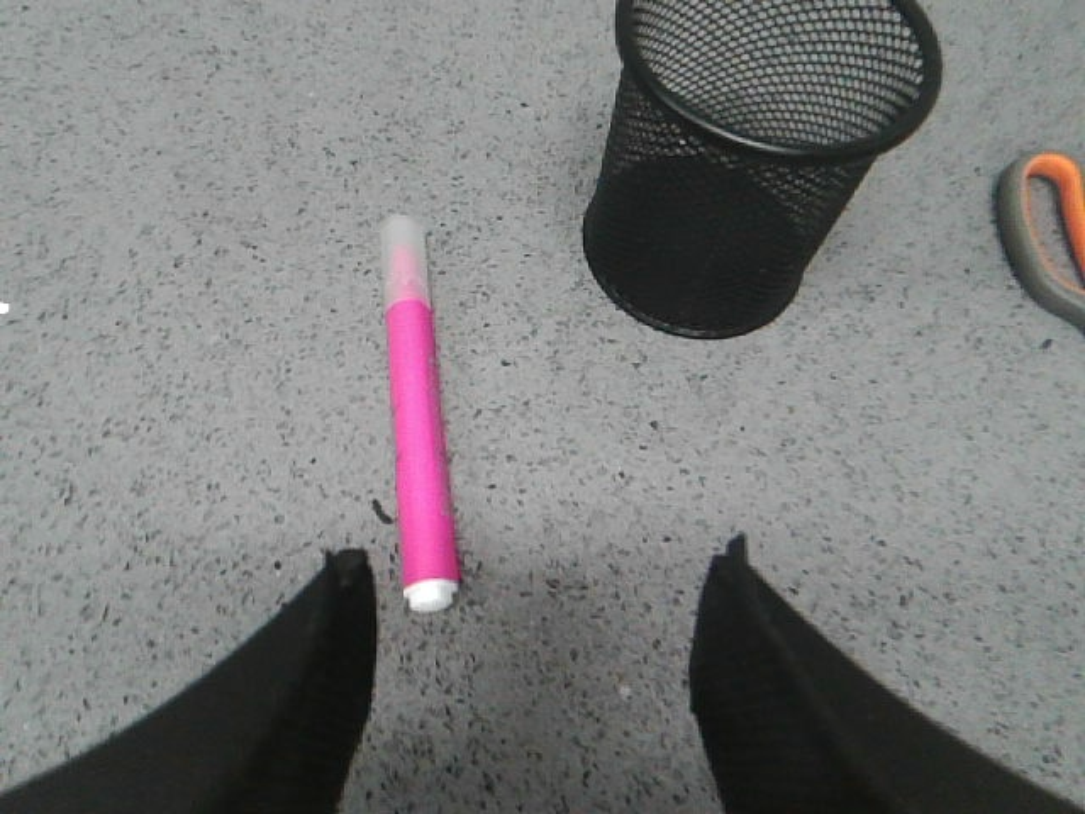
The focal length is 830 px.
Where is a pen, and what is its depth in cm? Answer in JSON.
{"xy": [417, 436], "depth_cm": 24.9}
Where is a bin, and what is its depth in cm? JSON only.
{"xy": [756, 151], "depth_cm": 20.6}
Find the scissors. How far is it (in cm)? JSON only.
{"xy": [1048, 219], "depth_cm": 32.4}
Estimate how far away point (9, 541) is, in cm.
23.8
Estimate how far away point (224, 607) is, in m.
0.234
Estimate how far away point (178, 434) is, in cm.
25.6
